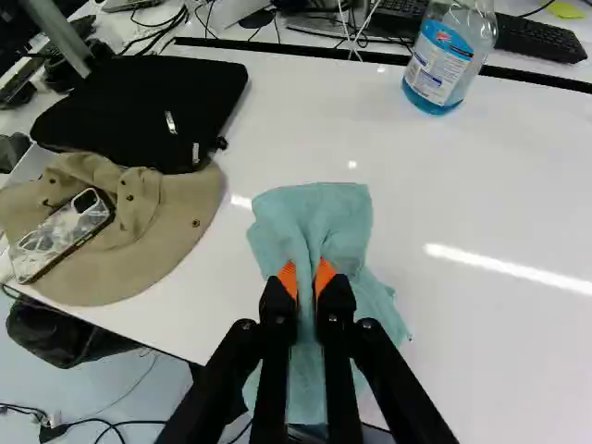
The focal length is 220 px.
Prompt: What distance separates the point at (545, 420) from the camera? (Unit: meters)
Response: ~0.21 meters

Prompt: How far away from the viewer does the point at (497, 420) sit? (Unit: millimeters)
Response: ~219 millimeters

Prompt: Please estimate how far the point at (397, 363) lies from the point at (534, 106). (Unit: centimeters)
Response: ~55 centimeters

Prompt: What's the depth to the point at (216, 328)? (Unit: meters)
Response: ~0.27 meters

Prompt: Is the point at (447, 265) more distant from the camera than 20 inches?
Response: nope

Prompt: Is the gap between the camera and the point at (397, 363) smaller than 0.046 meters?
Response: nope

